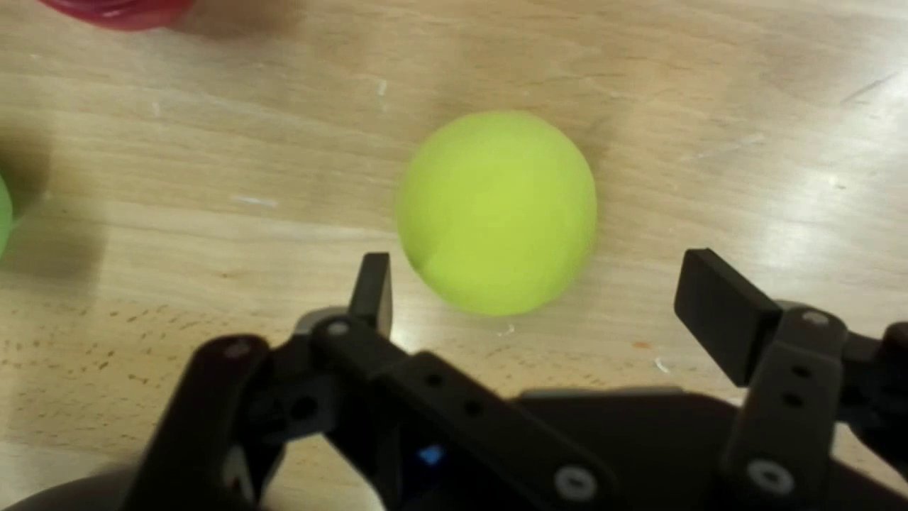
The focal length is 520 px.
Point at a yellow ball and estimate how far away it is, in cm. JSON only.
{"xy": [496, 213], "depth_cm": 13.5}
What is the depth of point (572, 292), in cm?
19.2
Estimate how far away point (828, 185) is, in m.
0.170
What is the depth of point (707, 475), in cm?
7.2
